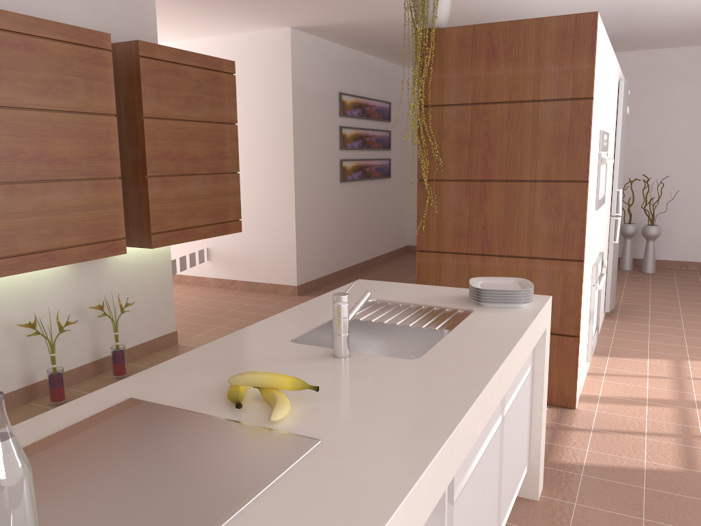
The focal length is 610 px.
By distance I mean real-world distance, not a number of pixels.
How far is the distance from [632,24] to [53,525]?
6125 millimetres

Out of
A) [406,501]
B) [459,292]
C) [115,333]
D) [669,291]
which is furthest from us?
[669,291]

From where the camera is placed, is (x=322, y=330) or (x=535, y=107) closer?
(x=322, y=330)

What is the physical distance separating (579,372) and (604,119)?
1520mm

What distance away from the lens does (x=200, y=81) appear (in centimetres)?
394

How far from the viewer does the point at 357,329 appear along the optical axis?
205 centimetres

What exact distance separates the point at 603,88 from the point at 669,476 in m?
2.09

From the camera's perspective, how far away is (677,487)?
2.45m

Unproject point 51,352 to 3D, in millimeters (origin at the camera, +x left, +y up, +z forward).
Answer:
(1629, -486, 3301)

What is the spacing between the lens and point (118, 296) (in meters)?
3.72

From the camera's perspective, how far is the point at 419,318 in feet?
6.71

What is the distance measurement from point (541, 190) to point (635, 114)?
4.77m

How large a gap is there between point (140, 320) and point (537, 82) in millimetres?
2888

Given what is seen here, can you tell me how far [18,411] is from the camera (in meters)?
3.27

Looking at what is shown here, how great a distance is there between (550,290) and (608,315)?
2.24 metres

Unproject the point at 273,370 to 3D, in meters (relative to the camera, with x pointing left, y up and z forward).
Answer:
(0.20, -0.27, 1.54)

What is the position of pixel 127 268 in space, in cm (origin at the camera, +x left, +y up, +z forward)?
(146, -3, 397)

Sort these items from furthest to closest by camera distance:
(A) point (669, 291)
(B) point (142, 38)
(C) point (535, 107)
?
1. (A) point (669, 291)
2. (B) point (142, 38)
3. (C) point (535, 107)

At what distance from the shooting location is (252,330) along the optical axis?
190cm

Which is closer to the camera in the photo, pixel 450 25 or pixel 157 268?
pixel 157 268

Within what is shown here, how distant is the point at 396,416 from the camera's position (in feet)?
4.15

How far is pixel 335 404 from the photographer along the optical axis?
133 cm

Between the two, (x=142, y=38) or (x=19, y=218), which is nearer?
(x=19, y=218)
